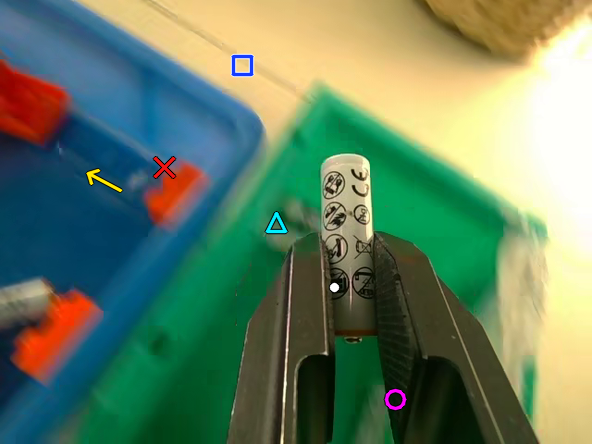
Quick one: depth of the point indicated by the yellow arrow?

approx. 18.3 centimetres

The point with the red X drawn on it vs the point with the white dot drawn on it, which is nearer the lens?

the point with the white dot drawn on it

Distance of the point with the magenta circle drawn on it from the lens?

approx. 6.4 centimetres

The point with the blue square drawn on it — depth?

approx. 24.7 centimetres

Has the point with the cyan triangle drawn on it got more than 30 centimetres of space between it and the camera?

no

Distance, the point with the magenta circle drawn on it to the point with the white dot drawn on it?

approx. 2.8 centimetres

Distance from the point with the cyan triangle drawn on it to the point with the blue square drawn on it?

approx. 14.3 centimetres

